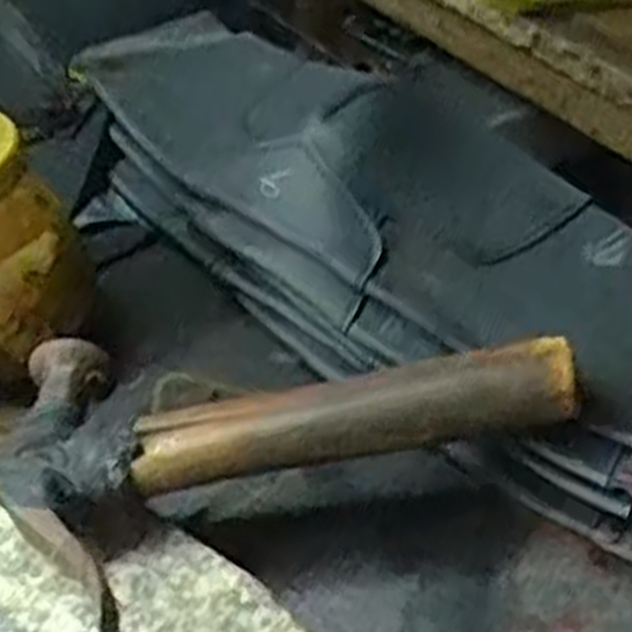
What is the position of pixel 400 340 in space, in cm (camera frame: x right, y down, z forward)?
(3.0, 0.9, 39.3)

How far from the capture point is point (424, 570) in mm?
362

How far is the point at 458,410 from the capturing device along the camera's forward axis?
1.122 ft

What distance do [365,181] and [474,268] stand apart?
0.163 feet

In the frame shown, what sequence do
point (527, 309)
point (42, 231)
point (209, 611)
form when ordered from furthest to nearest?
point (42, 231), point (527, 309), point (209, 611)

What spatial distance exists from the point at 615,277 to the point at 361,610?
0.480 ft

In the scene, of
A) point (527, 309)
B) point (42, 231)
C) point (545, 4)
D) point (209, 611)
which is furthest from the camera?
point (545, 4)

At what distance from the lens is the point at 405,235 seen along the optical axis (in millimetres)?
403

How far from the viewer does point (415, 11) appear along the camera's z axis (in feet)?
4.435

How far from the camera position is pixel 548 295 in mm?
389

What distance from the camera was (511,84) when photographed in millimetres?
1245

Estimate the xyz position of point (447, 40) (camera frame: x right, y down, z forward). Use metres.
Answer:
(0.151, -0.313, 1.290)

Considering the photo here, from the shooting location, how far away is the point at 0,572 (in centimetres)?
36.1

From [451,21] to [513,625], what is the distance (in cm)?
105.0

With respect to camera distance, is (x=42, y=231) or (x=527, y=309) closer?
(x=527, y=309)

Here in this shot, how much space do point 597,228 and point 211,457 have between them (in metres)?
0.164

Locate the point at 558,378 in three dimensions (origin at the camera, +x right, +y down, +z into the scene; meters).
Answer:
(0.075, 0.019, 0.341)

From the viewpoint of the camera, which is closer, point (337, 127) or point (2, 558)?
point (2, 558)

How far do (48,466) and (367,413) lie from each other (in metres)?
0.100

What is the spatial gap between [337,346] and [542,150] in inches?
37.91

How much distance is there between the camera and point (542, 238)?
0.404 meters

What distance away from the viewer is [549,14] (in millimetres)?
1143

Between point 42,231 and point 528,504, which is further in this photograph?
point 42,231
